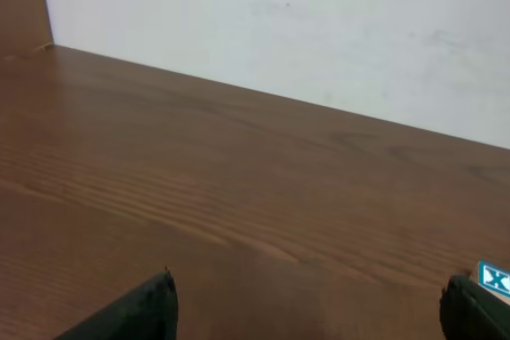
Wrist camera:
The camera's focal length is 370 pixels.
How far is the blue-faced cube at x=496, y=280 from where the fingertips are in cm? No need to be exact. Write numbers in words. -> twenty-six centimetres
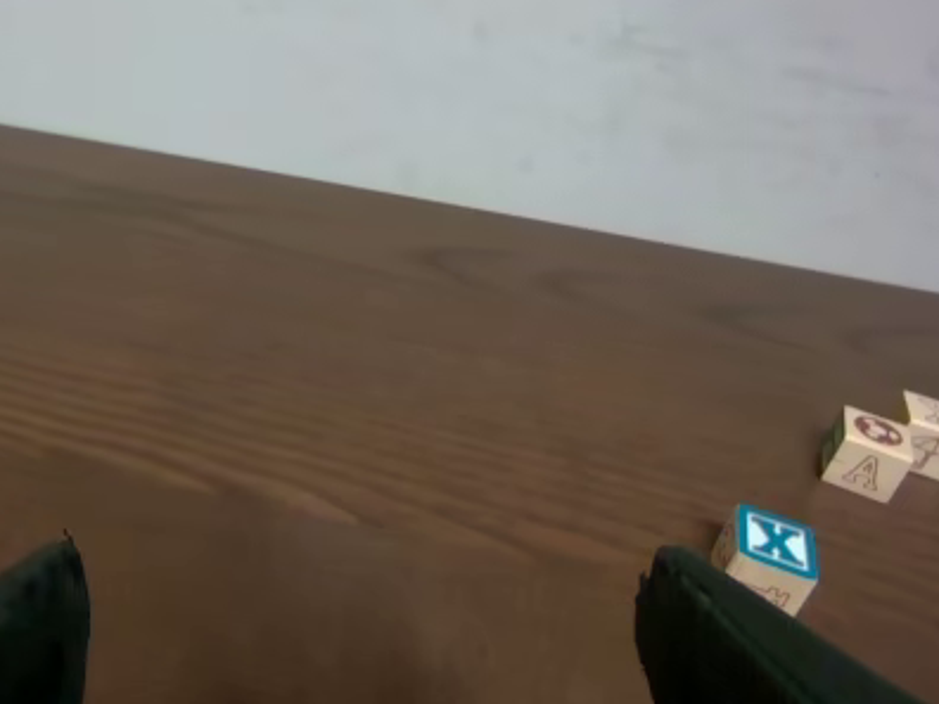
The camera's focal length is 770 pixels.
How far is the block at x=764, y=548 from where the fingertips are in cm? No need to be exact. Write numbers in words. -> twenty-six centimetres
